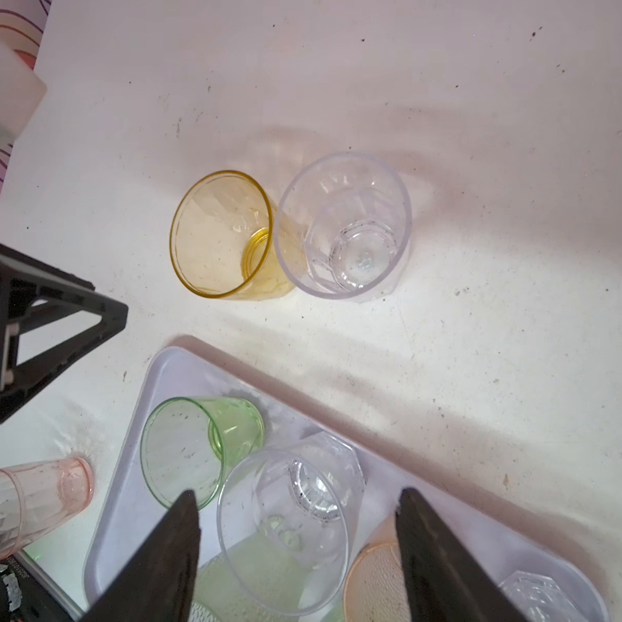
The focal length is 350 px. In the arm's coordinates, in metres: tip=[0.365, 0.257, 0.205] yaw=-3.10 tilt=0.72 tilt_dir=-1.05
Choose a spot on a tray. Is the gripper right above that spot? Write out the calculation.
Tray: pixel (183, 374)
Where the gripper would land: (389, 421)
Gap right in the picture ≈ -0.200 m
Gap up in the picture ≈ 0.031 m
Picture right, in the arm's axes = (cos(yaw), sin(yaw)) = (cos(-3.10), sin(-3.10)) = (-0.999, -0.042)
Picture up, in the arm's axes = (-sin(yaw), cos(yaw)) = (0.042, -0.999)
Move = gap right × picture right + gap up × picture up = -0.200 × (-0.999, -0.042) + 0.031 × (0.042, -0.999) = (0.201, -0.023) m
New position = tip + move = (0.365, 0.257) + (0.201, -0.023) = (0.566, 0.234) m
Distance to move = √(0.201² + (-0.023)²) = 0.202 m
Lined up (within 0.02 m)? 0.202 ≥ 0.02, so no
